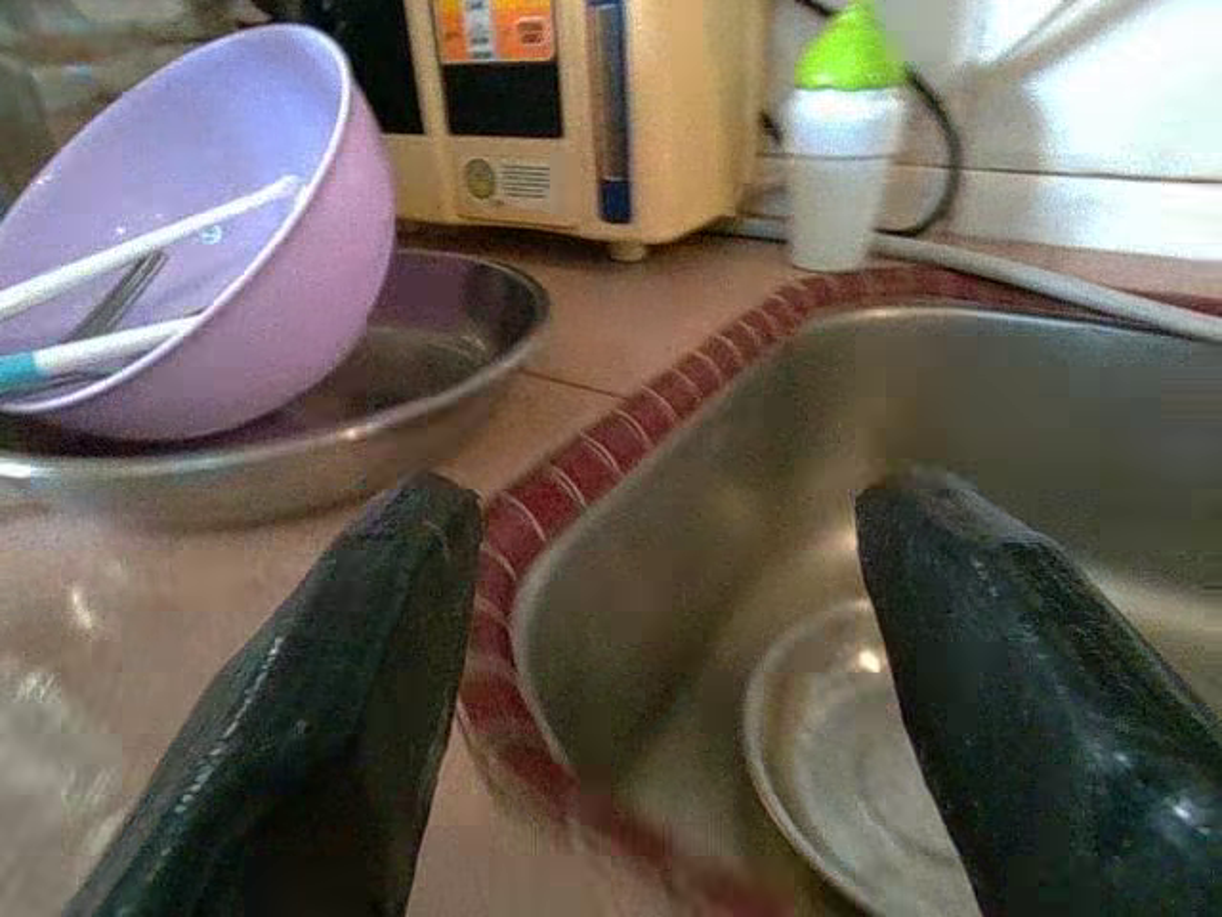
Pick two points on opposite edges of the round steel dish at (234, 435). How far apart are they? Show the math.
Physical size ≈ 14.4 cm
Edges: (64, 507), (546, 304)
Size in pixels = sqrt((546 - 64)^2 + (507 - 304)^2) = 523 px
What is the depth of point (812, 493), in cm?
36.8
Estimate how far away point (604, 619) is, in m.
0.243
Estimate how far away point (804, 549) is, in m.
0.369
